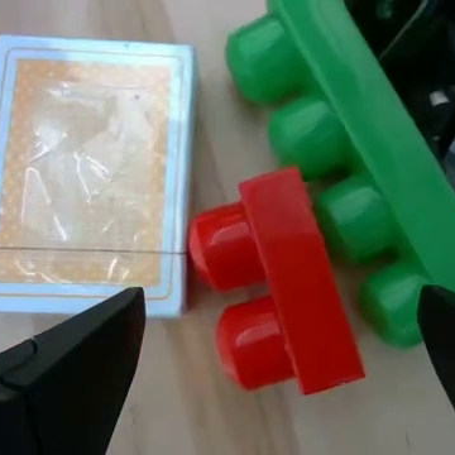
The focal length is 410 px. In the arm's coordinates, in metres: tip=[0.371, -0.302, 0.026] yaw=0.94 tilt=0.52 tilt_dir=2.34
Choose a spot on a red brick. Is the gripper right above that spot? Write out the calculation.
Red brick: pixel (274, 285)
Where the gripper would land: (281, 302)
Offset right in the image ~ -0.001 m
Offset up in the image ~ 0.005 m
Image right, in the arm's axes = (cos(yaw), sin(yaw)) = (cos(0.94), sin(0.94)) = (0.590, 0.808)
Image up, in the arm's axes = (-sin(yaw), cos(yaw)) = (-0.808, 0.590)
Move = offset right * image right + offset up * image up = -0.001 * (0.590, 0.808) + 0.005 * (-0.808, 0.590) = (-0.005, 0.002) m
Goal = tip + move = (0.371, -0.302) + (-0.005, 0.002) = (0.366, -0.300) m
Distance to move = sqrt((-0.005)**2 + 0.002**2) = 0.005 m
Lined up (within 0.02 m)? 0.005 < 0.02, so yes
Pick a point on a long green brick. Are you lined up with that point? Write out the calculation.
Long green brick: pixel (377, 159)
Where the gripper would land: (281, 302)
Offset right in the image ~ 0.031 m
Offset up in the image ~ 0.042 m
Image right, in the arm's axes = (cos(yaw), sin(yaw)) = (cos(0.94), sin(0.94)) = (0.590, 0.808)
Image up, in the arm's axes = (-sin(yaw), cos(yaw)) = (-0.808, 0.590)
Move = offset right * image right + offset up * image up = 0.031 * (0.590, 0.808) + 0.042 * (-0.808, 0.590) = (-0.016, 0.050) m
Goal = tip + move = (0.371, -0.302) + (-0.016, 0.050) = (0.355, -0.252) m
Distance to move = sqrt((-0.016)**2 + 0.050**2) = 0.052 m
Lined up (within 0.02 m)? 0.052 >= 0.02, so no
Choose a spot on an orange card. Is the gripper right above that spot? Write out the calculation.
Orange card: pixel (80, 171)
Where the gripper would land: (281, 302)
Offset right in the image ~ -0.061 m
Offset up in the image ~ 0.041 m
Image right, in the arm's axes = (cos(yaw), sin(yaw)) = (cos(0.94), sin(0.94)) = (0.590, 0.808)
Image up, in the arm's axes = (-sin(yaw), cos(yaw)) = (-0.808, 0.590)
Move = offset right * image right + offset up * image up = -0.061 * (0.590, 0.808) + 0.041 * (-0.808, 0.590) = (-0.069, -0.025) m
Goal = tip + move = (0.371, -0.302) + (-0.069, -0.025) = (0.302, -0.327) m
Distance to move = sqrt((-0.069)**2 + (-0.025)**2) = 0.073 m
Lined up (within 0.02 m)? 0.073 >= 0.02, so no
